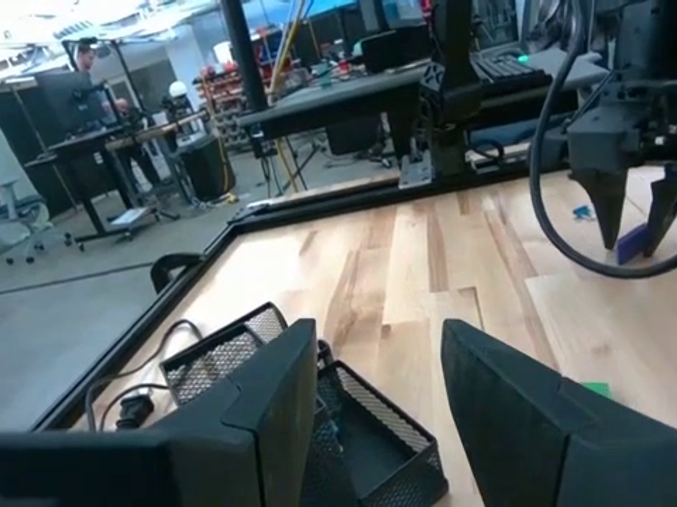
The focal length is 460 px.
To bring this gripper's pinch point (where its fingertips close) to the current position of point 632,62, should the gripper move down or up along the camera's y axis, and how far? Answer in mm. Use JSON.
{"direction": "up", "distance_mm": 161}

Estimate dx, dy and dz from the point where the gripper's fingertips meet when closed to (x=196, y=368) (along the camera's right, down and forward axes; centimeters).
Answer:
(-11.2, 6.3, 21.8)

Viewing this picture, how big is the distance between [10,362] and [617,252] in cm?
290.3

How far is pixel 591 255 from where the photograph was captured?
41.5cm

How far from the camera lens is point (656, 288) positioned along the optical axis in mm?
346

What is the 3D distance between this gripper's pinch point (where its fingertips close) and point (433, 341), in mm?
271

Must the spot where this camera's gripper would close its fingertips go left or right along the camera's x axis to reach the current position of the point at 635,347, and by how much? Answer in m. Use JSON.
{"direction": "right", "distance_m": 0.185}

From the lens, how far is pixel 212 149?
12.272ft

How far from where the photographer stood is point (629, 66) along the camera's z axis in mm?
337

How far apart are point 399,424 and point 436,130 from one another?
47.2 cm

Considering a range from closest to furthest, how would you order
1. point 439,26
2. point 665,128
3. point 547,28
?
point 665,128 < point 439,26 < point 547,28

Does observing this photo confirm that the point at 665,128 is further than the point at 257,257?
No

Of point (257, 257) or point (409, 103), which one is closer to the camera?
point (257, 257)

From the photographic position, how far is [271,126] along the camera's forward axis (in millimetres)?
1008

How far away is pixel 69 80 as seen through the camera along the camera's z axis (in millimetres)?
3531

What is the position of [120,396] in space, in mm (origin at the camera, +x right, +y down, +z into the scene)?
(-194, 128, 403)

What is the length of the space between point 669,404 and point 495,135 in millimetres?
652

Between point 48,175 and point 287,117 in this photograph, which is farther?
point 48,175

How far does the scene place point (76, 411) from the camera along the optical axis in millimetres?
410

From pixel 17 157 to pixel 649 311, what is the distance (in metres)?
4.595

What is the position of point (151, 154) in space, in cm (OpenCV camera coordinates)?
(-157.5, -83.9, 384.7)

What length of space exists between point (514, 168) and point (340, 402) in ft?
1.450

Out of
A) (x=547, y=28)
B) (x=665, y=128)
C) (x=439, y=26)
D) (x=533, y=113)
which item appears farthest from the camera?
(x=547, y=28)

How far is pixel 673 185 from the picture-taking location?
35.6cm

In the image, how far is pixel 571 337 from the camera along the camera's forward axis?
322 mm

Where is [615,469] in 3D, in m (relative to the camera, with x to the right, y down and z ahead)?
(0.030, 0.023, 0.048)

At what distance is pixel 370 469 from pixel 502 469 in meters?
0.213
